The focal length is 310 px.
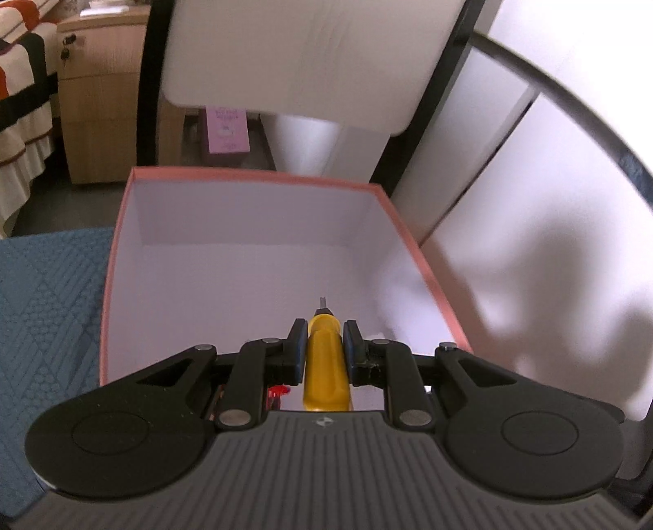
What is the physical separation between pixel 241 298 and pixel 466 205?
0.984ft

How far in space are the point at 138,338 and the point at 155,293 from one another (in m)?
0.06

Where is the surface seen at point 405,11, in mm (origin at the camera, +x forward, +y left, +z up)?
(247, -87, 270)

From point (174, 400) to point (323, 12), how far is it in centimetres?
32.6

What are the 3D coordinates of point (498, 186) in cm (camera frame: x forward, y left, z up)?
(30.7, -19.9, 8.1)

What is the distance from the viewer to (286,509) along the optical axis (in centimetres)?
3.6

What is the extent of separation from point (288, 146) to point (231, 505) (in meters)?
1.03

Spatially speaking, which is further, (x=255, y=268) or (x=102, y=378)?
(x=255, y=268)

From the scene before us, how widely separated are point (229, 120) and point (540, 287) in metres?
1.11

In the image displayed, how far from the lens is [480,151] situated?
1.029 feet

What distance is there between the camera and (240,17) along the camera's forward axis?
8.30 inches

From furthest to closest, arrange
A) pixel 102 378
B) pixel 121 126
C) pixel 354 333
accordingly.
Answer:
pixel 121 126, pixel 102 378, pixel 354 333

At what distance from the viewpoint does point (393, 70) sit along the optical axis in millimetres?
304

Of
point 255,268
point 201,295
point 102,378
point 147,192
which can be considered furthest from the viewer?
point 255,268

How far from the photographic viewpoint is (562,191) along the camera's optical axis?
9.34 inches

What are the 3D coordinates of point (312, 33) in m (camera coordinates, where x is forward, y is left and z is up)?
(0.246, 0.014, 0.224)

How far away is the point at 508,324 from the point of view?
30.9cm

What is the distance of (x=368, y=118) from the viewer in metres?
0.35

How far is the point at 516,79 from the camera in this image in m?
0.25

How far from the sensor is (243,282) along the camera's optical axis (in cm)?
37.2

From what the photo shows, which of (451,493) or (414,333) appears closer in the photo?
(451,493)

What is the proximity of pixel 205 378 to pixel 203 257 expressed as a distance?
31.9 centimetres

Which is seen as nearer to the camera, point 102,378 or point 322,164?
point 102,378
